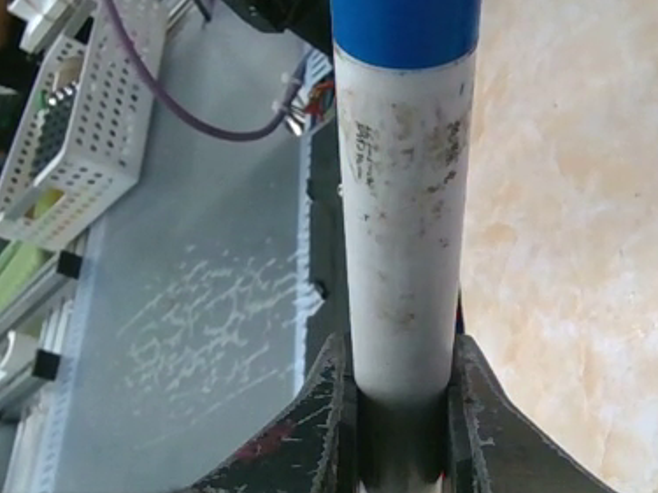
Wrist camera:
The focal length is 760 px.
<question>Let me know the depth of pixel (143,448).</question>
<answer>That's 594 mm.</answer>
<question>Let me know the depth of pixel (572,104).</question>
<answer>That's 379 mm.</answer>
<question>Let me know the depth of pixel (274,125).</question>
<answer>That's 603 mm.</answer>
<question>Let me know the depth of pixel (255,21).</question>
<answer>That's 506 mm.</answer>
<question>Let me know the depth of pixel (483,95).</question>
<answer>That's 441 mm.</answer>
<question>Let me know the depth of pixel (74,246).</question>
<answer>That's 917 mm.</answer>
